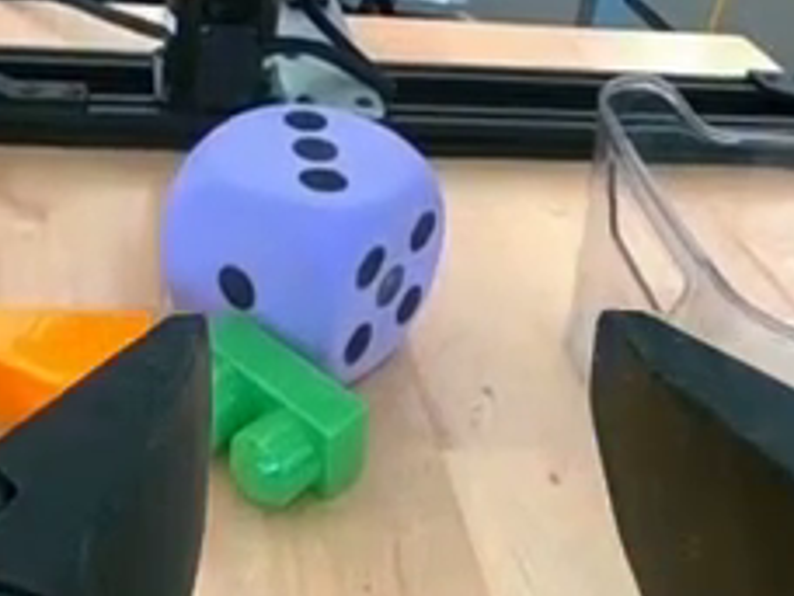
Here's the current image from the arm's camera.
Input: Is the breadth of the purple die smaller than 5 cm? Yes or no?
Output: no
